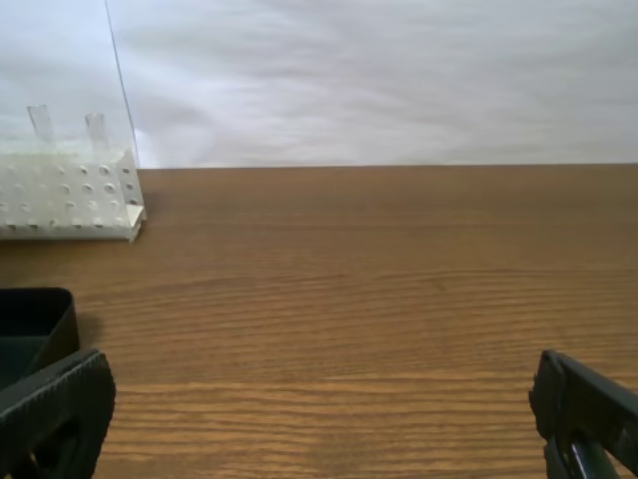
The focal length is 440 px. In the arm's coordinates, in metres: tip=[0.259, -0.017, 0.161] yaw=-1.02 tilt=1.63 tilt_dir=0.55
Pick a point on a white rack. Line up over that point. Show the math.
White rack: pixel (37, 193)
Spot straight below the gripper: below the image
Offset right in the image ≈ -0.298 m
Offset up in the image ≈ 0.299 m
Image right, in the arm's axes = (cos(yaw), sin(yaw)) = (cos(-1.02), sin(-1.02)) = (0.523, -0.852)
Image up, in the arm's axes = (-sin(yaw), cos(yaw)) = (0.852, 0.523)
Move = offset right · image right + offset up · image up = -0.298 · (0.523, -0.852) + 0.299 · (0.852, 0.523) = (0.099, 0.410) m
Target = tip + move = (0.259, -0.017) + (0.099, 0.410) = (0.358, 0.393) m
Distance to move = √(0.099² + 0.410²) = 0.422 m
Already lined up (within 0.02 m)? 0.422 ≥ 0.02, so no
